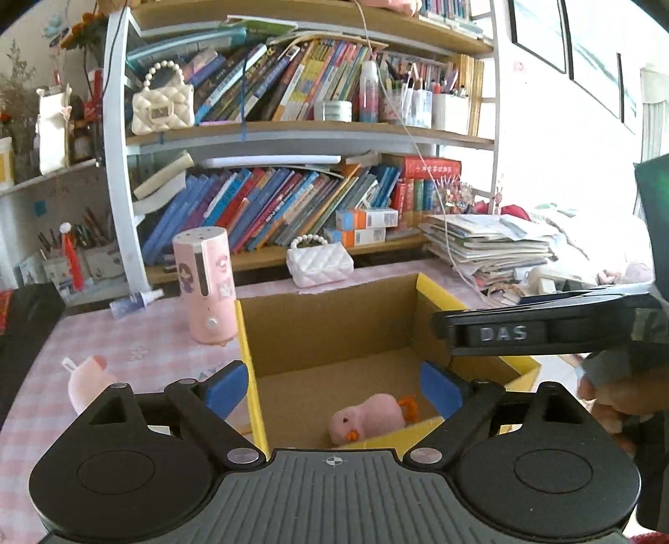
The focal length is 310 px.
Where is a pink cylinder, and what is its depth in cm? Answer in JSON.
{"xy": [207, 289], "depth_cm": 40.6}
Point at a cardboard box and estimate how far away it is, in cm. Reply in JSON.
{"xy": [326, 327], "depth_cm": 38.4}
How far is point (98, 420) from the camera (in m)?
0.065
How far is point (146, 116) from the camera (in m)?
0.428
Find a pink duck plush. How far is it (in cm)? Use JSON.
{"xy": [368, 416], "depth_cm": 27.9}
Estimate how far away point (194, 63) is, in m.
0.454
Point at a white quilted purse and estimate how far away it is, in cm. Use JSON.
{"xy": [320, 260], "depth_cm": 62.3}
